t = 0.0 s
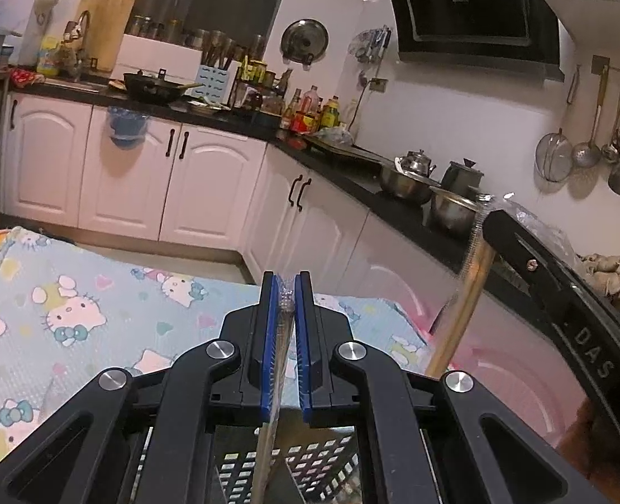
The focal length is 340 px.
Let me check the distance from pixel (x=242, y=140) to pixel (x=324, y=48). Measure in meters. 0.94 meters
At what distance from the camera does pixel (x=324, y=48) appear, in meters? 1.86 meters
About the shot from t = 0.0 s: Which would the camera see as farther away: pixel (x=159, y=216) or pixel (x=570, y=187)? pixel (x=159, y=216)
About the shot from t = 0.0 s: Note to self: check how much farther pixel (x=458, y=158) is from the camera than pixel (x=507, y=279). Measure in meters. 0.73 meters
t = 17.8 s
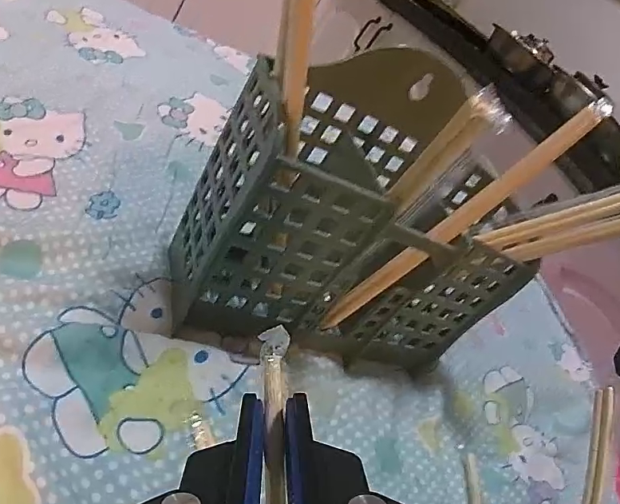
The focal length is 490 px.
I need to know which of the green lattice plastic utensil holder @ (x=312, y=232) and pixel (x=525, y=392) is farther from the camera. pixel (x=525, y=392)
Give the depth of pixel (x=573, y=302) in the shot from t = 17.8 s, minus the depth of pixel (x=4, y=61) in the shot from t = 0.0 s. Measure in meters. -0.20 meters
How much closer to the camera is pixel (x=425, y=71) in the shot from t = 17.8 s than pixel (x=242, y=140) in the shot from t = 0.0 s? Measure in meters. 1.23 meters
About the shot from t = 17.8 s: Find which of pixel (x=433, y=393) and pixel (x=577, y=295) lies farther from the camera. pixel (x=577, y=295)
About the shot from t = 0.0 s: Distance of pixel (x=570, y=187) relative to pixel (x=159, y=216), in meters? 1.66 meters
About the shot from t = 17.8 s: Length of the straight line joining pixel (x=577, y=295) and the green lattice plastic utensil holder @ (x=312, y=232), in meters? 0.57 meters
